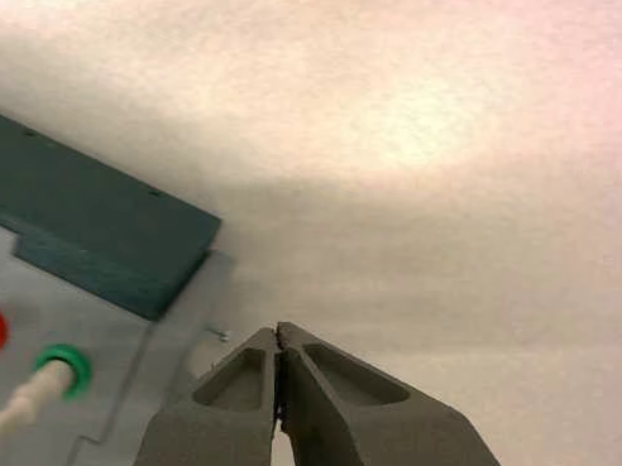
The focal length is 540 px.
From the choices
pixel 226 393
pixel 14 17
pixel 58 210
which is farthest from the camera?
pixel 14 17

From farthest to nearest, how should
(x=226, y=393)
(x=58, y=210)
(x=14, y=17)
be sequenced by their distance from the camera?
(x=14, y=17) → (x=58, y=210) → (x=226, y=393)

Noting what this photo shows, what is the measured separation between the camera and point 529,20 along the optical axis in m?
0.190

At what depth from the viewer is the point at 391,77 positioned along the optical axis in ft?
0.634

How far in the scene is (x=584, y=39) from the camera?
0.627 ft

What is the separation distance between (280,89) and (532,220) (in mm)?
103

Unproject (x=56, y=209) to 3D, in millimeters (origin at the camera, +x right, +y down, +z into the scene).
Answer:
(-65, -6, 130)

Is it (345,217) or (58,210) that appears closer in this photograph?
(58,210)

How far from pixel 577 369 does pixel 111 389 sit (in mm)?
177

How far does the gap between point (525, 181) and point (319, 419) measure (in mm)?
139

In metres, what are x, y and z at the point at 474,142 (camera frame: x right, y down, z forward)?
(0.057, -0.032, 0.199)

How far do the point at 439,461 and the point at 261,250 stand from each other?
0.460 ft

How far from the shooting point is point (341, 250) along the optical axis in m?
0.207

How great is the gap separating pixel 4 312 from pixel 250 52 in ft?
0.395

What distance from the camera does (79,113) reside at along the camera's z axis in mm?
195

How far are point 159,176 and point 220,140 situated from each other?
0.027 metres

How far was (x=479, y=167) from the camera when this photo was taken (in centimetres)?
20.1

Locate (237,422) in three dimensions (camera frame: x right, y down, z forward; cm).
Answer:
(-1.1, 2.9, 7.9)

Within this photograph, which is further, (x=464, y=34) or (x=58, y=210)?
(x=464, y=34)

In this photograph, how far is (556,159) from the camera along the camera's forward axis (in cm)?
20.0

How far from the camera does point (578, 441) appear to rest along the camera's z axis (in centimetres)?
22.5

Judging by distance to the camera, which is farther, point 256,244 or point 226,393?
point 256,244

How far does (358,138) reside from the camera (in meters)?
0.198
